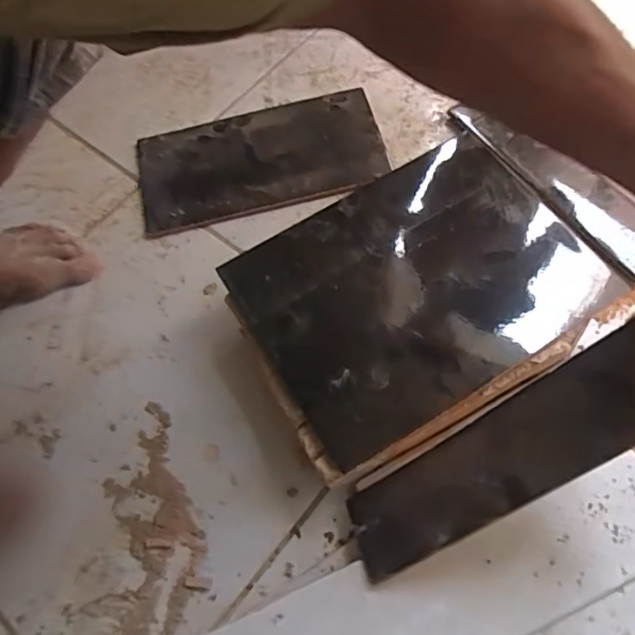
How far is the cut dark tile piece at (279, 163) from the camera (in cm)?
65.1
